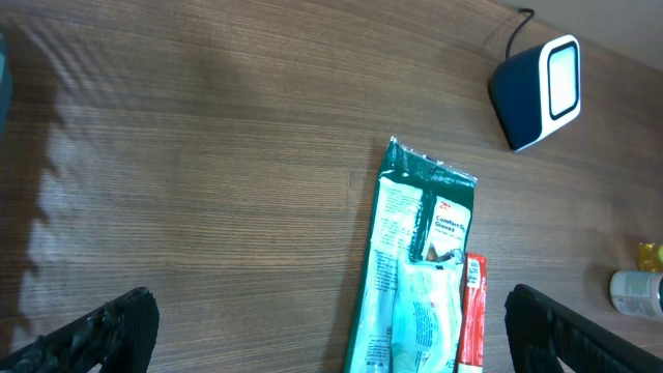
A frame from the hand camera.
Query: Is the barcode @ [472, 263] rightward of where the gripper currently is? Yes or no?
Result: yes
Query: Give the distance from the end effector fingertips to the packet @ [425, 191]. Answer in inches. Write numbers in words.
Result: twelve inches
Query: How far from the camera would you say the barcode @ [472, 263] is? Answer in inches. Write numbers in words.
Result: sixteen inches
